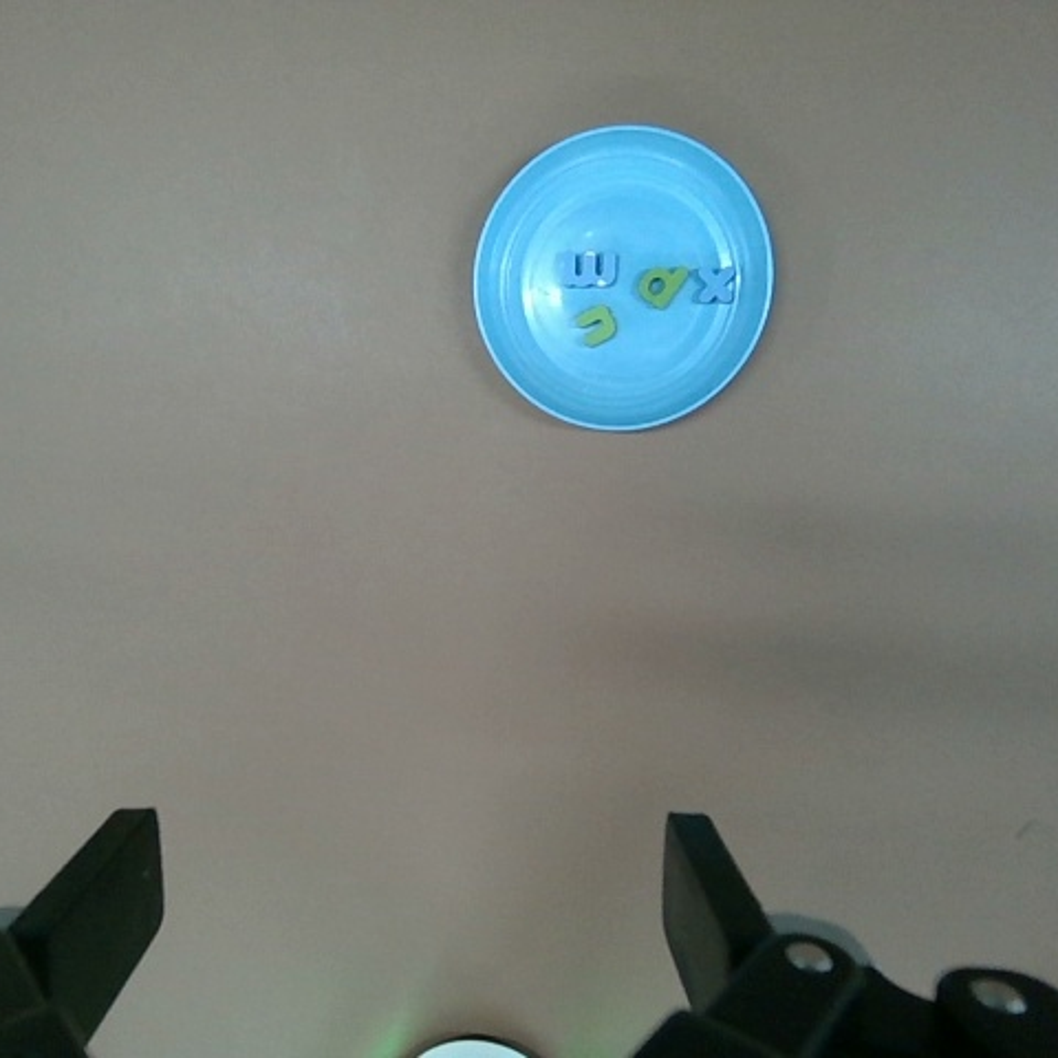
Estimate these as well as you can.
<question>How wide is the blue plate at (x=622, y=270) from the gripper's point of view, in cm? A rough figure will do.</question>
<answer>20</answer>
